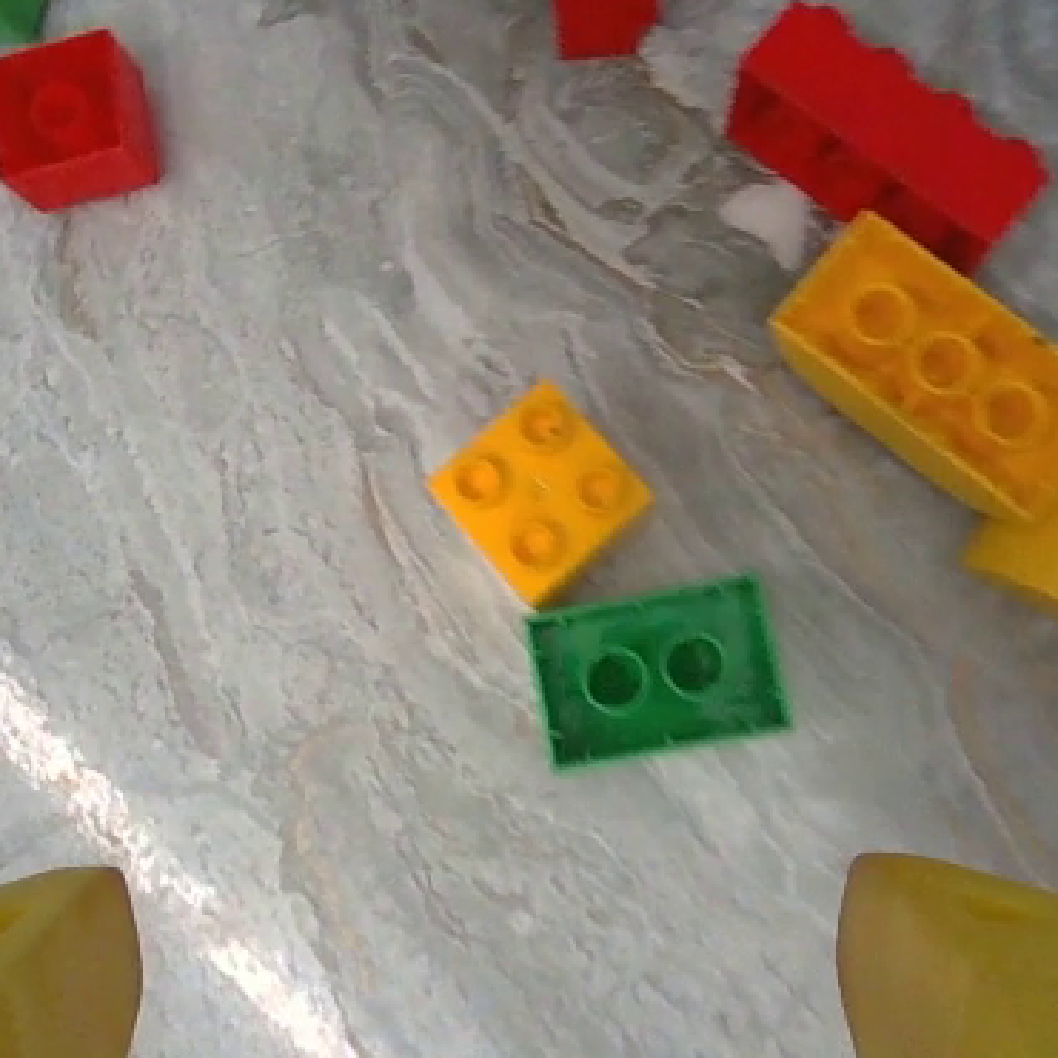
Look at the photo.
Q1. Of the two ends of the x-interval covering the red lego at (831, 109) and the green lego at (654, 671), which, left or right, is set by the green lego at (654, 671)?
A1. left

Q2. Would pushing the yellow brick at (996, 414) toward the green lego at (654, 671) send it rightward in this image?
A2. no

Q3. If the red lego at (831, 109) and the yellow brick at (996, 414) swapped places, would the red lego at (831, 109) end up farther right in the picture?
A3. yes

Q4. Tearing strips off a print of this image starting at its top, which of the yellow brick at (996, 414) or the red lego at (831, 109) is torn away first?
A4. the red lego

